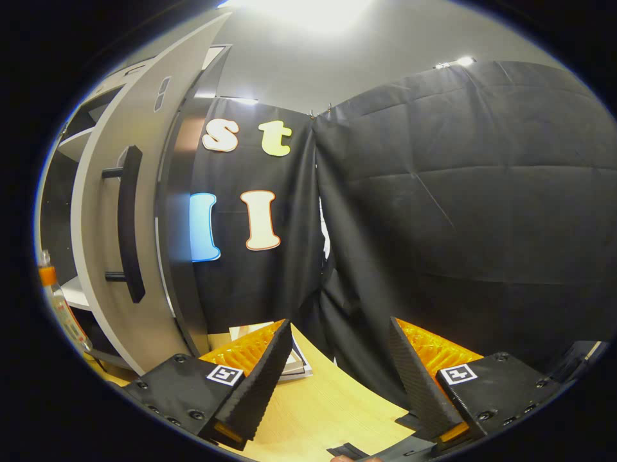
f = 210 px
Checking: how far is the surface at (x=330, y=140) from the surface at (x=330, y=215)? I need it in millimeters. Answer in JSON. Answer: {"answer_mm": 477}
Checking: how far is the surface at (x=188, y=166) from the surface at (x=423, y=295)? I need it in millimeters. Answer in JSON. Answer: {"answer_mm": 886}
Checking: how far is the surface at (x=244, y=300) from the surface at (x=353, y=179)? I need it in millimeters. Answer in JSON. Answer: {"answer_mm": 800}
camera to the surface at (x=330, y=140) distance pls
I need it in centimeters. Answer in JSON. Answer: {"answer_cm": 102.7}
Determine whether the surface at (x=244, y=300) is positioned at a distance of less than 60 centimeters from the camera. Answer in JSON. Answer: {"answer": false}
